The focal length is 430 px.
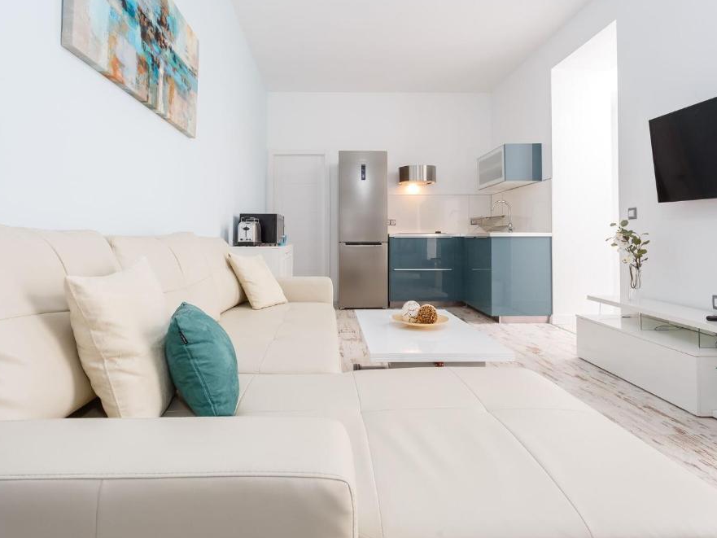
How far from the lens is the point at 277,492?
504mm

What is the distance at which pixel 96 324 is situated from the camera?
805mm

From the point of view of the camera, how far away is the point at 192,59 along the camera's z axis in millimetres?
2571

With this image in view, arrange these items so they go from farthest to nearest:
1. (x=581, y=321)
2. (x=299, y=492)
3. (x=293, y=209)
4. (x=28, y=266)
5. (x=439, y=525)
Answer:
(x=293, y=209), (x=581, y=321), (x=28, y=266), (x=439, y=525), (x=299, y=492)

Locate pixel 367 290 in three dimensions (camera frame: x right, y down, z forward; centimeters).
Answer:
(11, 26, 533)

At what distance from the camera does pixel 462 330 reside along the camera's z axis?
2.07m

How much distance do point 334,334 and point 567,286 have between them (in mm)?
3328

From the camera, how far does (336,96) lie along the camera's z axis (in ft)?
18.8

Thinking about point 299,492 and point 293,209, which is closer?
point 299,492

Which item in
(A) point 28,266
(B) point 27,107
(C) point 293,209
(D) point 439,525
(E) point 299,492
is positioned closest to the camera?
(E) point 299,492

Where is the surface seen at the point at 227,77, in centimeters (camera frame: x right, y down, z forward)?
(-110, -161, 355)

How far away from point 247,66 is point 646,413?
4.41 m

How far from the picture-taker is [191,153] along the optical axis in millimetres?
2739

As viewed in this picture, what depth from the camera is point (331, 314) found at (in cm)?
257

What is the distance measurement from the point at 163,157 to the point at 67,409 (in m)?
1.80

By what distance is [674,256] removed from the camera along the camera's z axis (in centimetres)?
287

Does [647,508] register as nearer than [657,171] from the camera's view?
Yes

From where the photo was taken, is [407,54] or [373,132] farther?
[373,132]

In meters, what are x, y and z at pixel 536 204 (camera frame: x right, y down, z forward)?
(1.92, -0.69, 4.67)

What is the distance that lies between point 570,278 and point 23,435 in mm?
4681

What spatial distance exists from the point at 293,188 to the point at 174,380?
501 centimetres

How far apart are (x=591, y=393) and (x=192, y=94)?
294cm

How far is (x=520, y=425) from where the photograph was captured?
99cm
